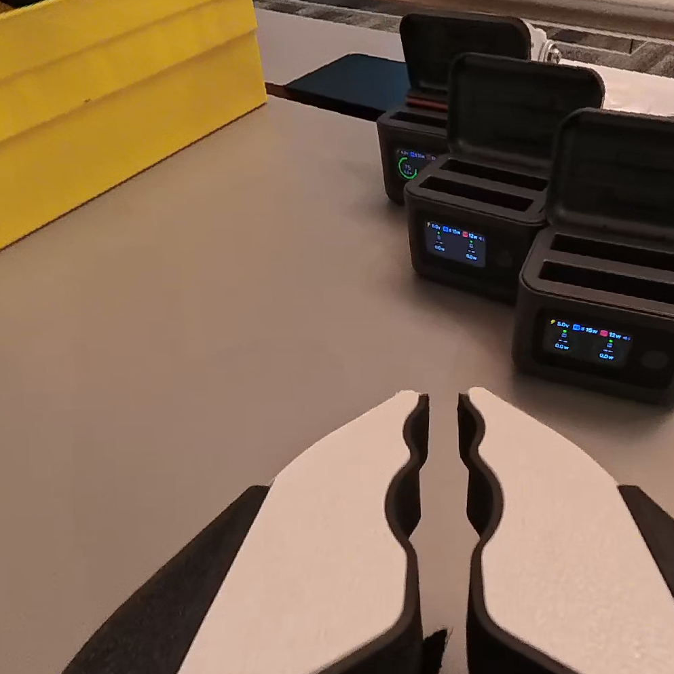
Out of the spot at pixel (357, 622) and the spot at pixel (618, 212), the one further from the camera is the spot at pixel (618, 212).
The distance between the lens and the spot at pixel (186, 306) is 321mm.
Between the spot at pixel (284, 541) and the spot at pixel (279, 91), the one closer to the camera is the spot at pixel (284, 541).
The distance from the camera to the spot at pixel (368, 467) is 98mm.
